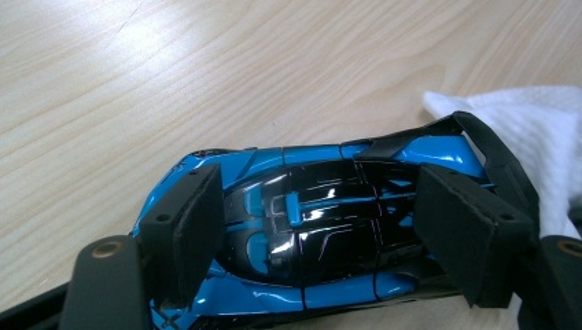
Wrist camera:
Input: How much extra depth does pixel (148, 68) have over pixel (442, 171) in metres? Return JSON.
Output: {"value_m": 0.090}
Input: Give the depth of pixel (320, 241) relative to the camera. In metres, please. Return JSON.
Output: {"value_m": 0.097}
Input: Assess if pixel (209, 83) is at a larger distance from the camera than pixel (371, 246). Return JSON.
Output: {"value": true}
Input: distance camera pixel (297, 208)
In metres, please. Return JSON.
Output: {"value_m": 0.100}
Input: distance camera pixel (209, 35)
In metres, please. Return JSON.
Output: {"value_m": 0.190}
